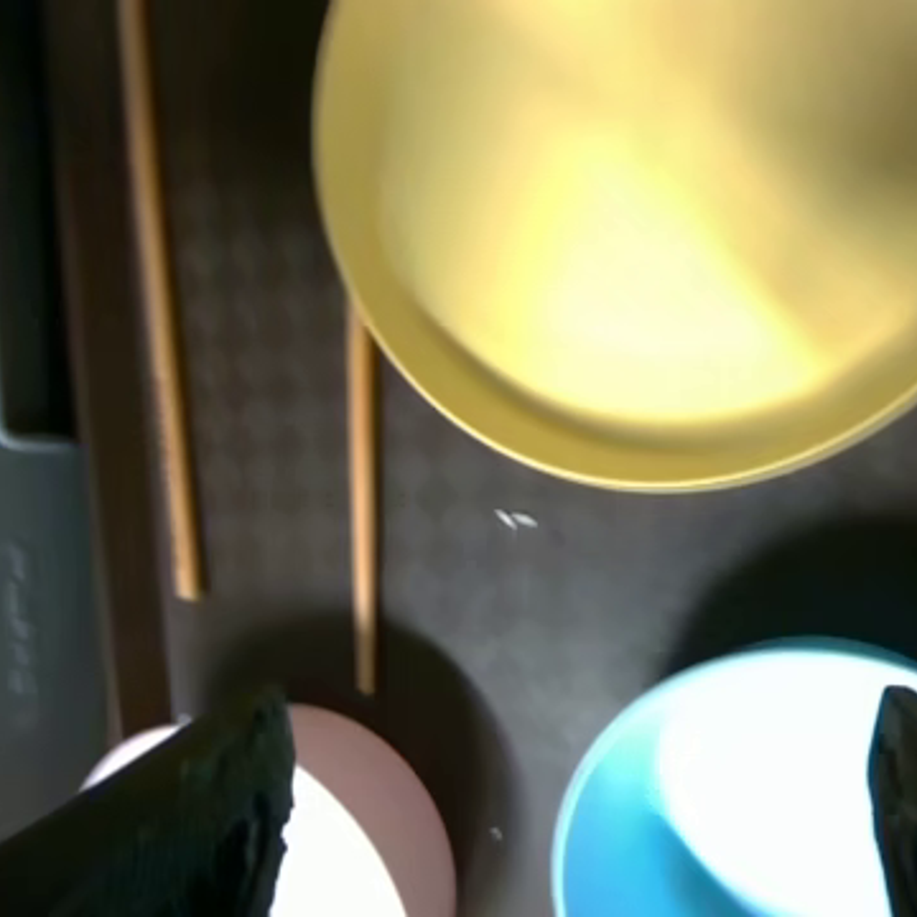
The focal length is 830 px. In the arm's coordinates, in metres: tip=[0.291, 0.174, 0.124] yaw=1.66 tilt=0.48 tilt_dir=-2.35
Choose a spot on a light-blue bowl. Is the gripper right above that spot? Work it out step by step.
Light-blue bowl: at (717, 806)
Going straight down, the gripper lands at: (730, 555)
Offset right in the image ≈ -0.003 m
Offset up in the image ≈ -0.069 m
Image right, in the arm's axes = (cos(yaw), sin(yaw)) = (cos(1.66), sin(1.66)) = (-0.089, 0.996)
Image up, in the arm's axes = (-sin(yaw), cos(yaw)) = (-0.996, -0.089)
Move = offset right × image right + offset up × image up = -0.003 × (-0.089, 0.996) + (-0.069) × (-0.996, -0.089) = (0.069, 0.003) m
Goal = tip + move = (0.291, 0.174) + (0.069, 0.003) = (0.360, 0.177) m
Length of the move = √(0.069² + 0.003²) = 0.069 m
Lined up (within 0.02 m)? 0.069 ≥ 0.02, so no
